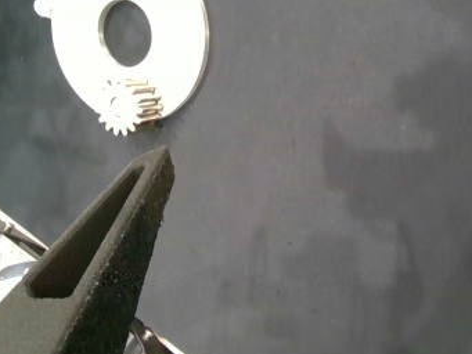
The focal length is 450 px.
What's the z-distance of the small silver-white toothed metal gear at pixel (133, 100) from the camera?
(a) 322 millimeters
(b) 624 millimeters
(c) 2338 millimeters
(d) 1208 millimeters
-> (a) 322 millimeters
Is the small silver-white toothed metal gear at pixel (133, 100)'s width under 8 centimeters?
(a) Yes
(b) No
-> (a) Yes
